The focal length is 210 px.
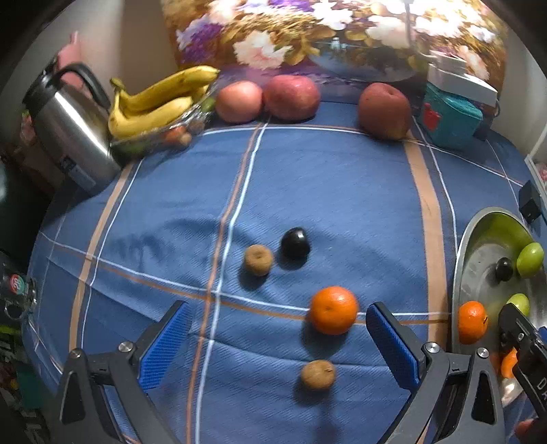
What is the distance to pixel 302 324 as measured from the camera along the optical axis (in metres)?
0.160

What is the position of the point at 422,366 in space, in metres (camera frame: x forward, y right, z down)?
(0.055, 0.056, 0.049)

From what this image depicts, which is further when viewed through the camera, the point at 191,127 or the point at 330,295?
the point at 191,127

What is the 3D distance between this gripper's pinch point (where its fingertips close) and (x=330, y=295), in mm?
40

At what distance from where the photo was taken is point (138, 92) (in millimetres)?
229

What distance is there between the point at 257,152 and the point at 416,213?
0.197 meters

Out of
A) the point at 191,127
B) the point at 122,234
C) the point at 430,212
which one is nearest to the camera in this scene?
the point at 430,212

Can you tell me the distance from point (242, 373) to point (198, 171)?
234mm

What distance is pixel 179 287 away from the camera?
0.609ft

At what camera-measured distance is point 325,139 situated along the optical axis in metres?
0.239

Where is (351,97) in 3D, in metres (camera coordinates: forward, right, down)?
(0.266, 0.121, -0.232)

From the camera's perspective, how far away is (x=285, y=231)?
0.642ft

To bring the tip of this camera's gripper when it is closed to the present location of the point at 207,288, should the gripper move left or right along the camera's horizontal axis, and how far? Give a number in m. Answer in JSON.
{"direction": "left", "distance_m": 0.064}

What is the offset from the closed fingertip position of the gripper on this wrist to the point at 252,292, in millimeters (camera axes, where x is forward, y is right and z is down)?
(47, -21, 10)

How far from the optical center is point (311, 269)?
178mm

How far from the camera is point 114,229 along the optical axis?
0.759 feet

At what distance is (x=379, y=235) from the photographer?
0.584 feet

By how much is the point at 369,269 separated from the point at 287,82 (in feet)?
0.821

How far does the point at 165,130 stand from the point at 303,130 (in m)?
0.190

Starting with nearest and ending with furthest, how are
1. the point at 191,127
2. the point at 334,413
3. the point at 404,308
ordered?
the point at 334,413 < the point at 404,308 < the point at 191,127

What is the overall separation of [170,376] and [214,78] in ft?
1.175

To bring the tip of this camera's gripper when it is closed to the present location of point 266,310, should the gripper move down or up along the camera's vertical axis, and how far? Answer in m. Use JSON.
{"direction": "down", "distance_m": 0.024}

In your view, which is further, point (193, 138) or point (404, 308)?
point (193, 138)

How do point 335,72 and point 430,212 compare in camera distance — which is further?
point 335,72

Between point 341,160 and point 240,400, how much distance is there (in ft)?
0.869

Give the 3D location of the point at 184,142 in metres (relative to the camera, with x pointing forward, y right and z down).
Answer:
(0.260, -0.135, -0.143)

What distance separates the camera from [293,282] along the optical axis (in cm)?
17.7
